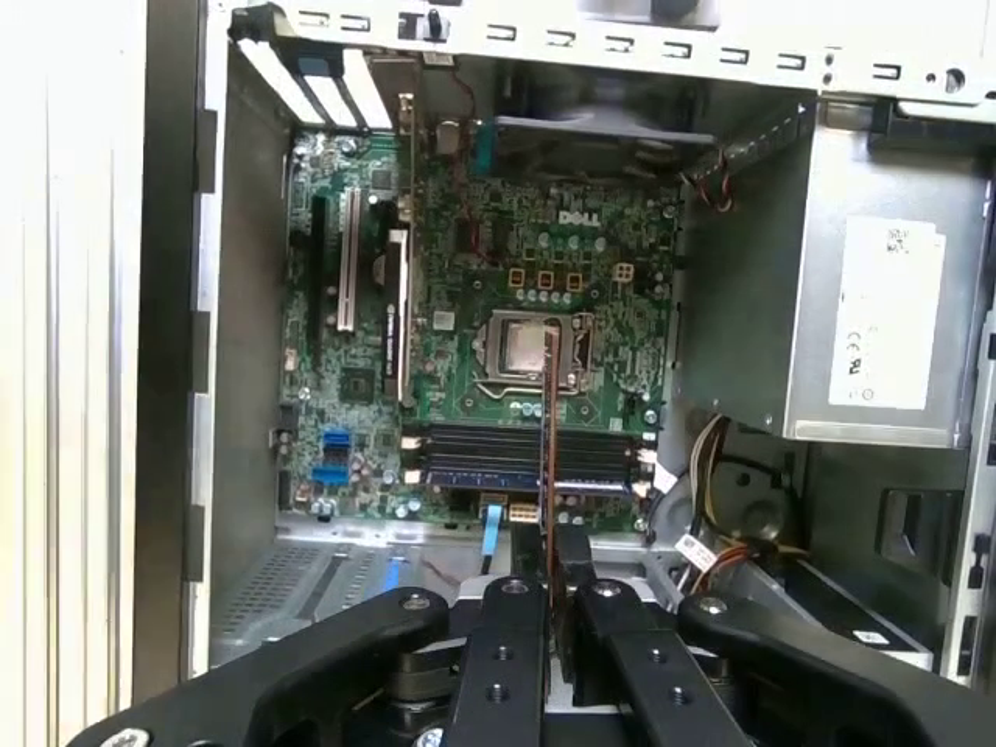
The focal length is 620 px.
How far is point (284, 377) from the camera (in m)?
0.39
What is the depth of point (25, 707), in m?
0.42
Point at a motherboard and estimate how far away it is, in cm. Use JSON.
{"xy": [514, 260], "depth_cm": 39.1}
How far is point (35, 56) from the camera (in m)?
0.38
